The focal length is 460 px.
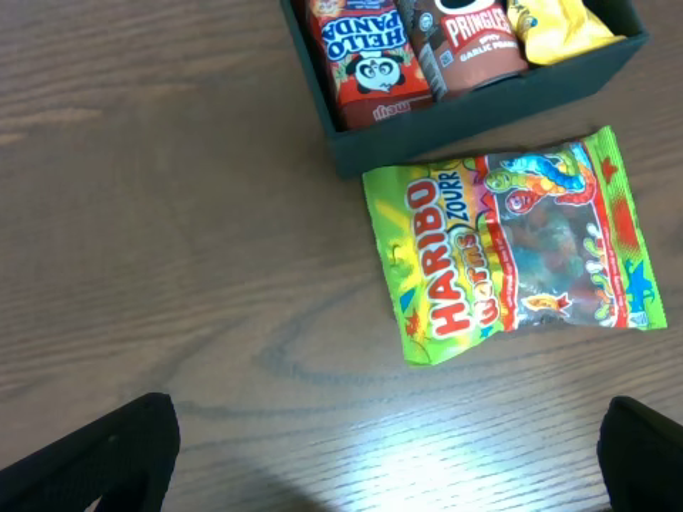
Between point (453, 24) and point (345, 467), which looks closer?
point (453, 24)

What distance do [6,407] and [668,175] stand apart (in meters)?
0.503

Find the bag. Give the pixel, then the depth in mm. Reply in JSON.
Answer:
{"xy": [524, 249], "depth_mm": 289}

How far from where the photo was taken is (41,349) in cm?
34.9

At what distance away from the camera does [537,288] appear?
0.282 m

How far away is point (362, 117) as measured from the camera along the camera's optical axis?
0.288m

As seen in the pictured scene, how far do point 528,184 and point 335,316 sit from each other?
161mm

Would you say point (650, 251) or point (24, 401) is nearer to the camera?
point (650, 251)

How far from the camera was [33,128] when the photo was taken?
370mm

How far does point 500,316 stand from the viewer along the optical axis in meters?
0.288

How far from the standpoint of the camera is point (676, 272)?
12.08 inches

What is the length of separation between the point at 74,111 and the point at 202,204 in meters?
0.125

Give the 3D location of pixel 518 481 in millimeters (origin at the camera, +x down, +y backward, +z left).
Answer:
(154, -302, -121)

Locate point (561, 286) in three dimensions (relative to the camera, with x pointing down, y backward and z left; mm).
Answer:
(20, -283, -140)

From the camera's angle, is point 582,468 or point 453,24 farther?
point 582,468

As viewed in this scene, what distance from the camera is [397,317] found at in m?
0.303

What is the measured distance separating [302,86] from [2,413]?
1.041 feet

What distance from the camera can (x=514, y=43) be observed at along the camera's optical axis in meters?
0.273
